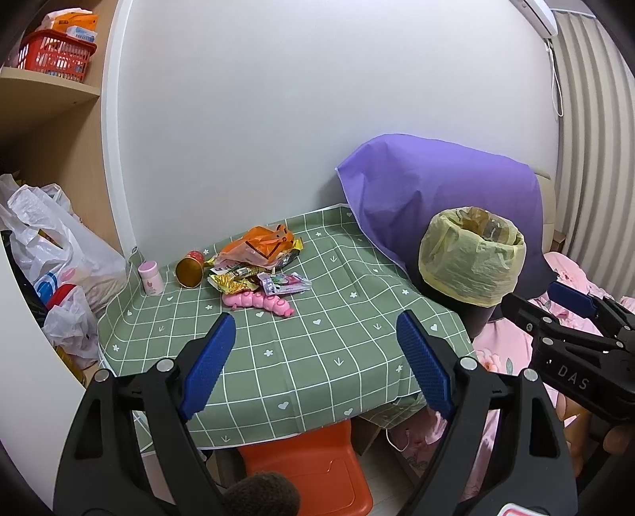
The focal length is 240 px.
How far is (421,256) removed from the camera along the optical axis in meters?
0.526

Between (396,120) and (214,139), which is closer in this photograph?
(214,139)

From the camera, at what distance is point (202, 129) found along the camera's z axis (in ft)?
1.522

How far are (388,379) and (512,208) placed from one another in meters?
0.853

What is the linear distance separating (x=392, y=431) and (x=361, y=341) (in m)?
0.649

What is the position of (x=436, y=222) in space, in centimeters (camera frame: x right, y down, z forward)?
(27.1, -7.2, 49.5)

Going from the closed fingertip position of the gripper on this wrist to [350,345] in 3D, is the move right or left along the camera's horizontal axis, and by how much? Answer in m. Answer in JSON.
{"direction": "right", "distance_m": 0.055}

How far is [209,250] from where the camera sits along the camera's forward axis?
1.902 feet

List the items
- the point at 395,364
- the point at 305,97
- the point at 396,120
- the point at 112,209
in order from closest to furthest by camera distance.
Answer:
the point at 395,364 < the point at 112,209 < the point at 305,97 < the point at 396,120

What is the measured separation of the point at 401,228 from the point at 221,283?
0.450 m

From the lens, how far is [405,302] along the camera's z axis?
45.0cm

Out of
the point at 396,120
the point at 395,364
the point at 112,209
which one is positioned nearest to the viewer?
the point at 395,364

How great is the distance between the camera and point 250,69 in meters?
0.434

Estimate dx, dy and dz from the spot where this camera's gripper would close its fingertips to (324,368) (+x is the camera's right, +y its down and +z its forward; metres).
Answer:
(0.013, 0.131, 0.197)

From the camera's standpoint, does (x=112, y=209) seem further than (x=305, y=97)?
No

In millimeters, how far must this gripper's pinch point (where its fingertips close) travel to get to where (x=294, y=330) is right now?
289

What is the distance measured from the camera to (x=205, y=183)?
52.1cm

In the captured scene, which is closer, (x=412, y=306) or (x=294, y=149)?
(x=412, y=306)

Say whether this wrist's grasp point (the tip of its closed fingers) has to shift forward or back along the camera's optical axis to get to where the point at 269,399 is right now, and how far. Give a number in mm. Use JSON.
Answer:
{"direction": "forward", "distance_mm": 154}

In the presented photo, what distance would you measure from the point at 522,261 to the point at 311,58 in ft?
2.286

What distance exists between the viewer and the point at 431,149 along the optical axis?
60.1cm

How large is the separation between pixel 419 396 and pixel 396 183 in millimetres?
503

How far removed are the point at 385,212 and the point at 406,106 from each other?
1.130 ft

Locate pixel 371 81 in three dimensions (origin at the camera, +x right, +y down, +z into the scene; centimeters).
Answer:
(15.3, -47.6, 53.1)

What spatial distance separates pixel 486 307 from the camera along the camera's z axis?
1.355ft

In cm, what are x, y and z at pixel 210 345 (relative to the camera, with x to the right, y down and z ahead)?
(-4.2, 3.7, 8.7)

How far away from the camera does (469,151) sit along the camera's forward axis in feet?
2.193
